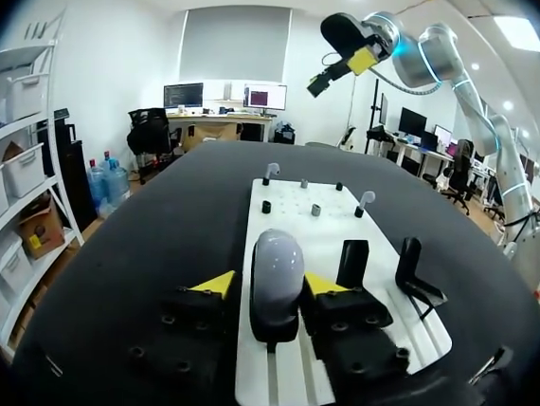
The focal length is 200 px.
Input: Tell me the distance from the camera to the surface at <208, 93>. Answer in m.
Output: That's 2.40 m.
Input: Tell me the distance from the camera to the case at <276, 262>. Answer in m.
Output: That's 0.09 m.
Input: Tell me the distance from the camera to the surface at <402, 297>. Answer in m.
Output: That's 0.13 m.
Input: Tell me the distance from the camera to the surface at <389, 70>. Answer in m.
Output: That's 2.07 m.
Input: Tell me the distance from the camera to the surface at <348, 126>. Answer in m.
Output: That's 2.65 m.
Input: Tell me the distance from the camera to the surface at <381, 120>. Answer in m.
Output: That's 1.87 m.
